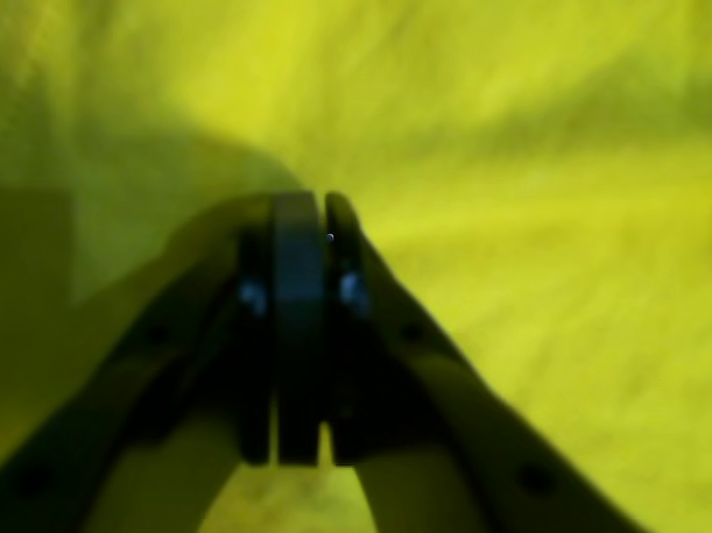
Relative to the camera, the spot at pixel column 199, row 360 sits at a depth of 82 mm.
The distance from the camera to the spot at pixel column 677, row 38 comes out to 131 mm.
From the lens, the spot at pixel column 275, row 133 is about 125 mm away.
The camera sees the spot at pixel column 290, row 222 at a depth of 102 mm.
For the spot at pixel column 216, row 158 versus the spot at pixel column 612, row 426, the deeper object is the spot at pixel column 612, row 426.
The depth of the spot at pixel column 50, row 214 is 122 mm.
